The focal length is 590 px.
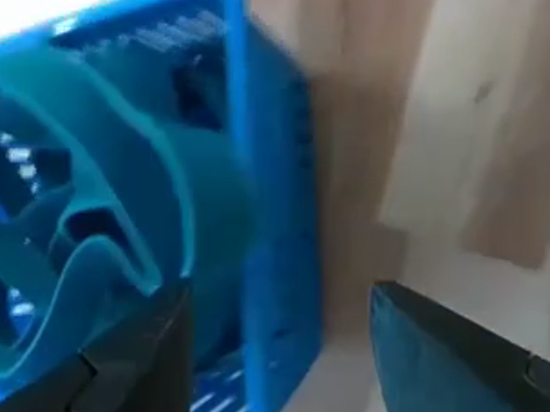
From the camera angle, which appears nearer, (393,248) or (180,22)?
(180,22)

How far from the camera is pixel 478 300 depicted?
0.523ft

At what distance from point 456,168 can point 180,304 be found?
9.7 centimetres

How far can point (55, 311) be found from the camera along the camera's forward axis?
169 mm

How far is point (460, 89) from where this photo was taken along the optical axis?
0.525ft

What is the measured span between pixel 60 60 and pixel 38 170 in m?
0.080

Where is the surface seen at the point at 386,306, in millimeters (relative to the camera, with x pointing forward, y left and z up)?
(96, -18, -16)

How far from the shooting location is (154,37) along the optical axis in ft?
0.494

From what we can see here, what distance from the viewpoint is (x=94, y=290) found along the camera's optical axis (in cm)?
16.9

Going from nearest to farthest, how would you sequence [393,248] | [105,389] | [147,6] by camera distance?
[105,389] < [147,6] < [393,248]

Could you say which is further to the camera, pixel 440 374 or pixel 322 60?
pixel 322 60

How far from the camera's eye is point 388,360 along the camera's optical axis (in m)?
0.096

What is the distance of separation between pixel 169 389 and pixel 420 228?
0.103 meters

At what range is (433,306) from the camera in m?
0.093

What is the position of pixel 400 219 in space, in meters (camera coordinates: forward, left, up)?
(0.169, -0.035, -0.004)

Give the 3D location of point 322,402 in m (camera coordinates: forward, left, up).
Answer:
(0.183, -0.015, -0.061)

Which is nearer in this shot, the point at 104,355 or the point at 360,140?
the point at 104,355

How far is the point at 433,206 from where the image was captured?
0.165m

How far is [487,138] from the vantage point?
15.7cm

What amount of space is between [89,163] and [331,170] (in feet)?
0.255

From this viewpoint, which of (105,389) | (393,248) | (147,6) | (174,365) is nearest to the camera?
(105,389)

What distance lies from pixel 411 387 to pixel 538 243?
3.19 inches

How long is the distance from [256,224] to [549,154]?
7.6 cm
